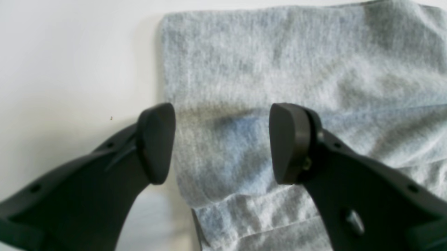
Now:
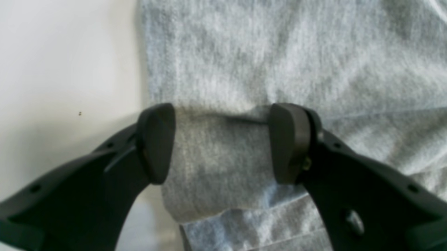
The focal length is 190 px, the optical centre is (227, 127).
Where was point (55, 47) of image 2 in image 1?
[89, 62]
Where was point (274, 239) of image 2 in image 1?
[274, 225]
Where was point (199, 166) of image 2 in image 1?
[207, 160]
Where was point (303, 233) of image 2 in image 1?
[299, 220]
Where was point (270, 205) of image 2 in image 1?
[267, 191]
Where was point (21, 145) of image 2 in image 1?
[59, 144]
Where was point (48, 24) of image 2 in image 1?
[84, 44]
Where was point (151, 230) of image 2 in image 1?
[167, 217]
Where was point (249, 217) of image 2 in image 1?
[252, 205]
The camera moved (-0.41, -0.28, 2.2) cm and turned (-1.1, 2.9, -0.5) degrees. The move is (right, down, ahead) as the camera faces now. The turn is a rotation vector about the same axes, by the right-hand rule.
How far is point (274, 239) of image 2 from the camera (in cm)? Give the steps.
Same point in image 1: (274, 225)
Lens distortion: small
Corrected for the turn = (274, 225) rotated by (1.1, -2.9, 0.5) degrees = (263, 220)
Parallax in y = 220 - 239 = -19 px
Pixels from centre = 220 - 127 = 93 px
Depth = (focal length * move down - pixels from centre * move ahead) / parallax = (190 * (-0.28) - 93 * 2.2) / (-19) = (-53.2 - 204.6) / (-19) = -257.8 / (-19) = 13.6 cm
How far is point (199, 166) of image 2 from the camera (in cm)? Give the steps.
Same point in image 1: (207, 160)
Lens distortion: small
Corrected for the turn = (207, 160) rotated by (1.1, -2.9, 0.5) degrees = (197, 156)
Parallax in y = 156 - 166 = -10 px
Pixels from centre = 156 - 127 = 29 px
Depth = (focal length * move down - pixels from centre * move ahead) / parallax = (190 * (-0.28) - 29 * 2.2) / (-10) = (-53.2 - 63.8) / (-10) = -117 / (-10) = 11.7 cm
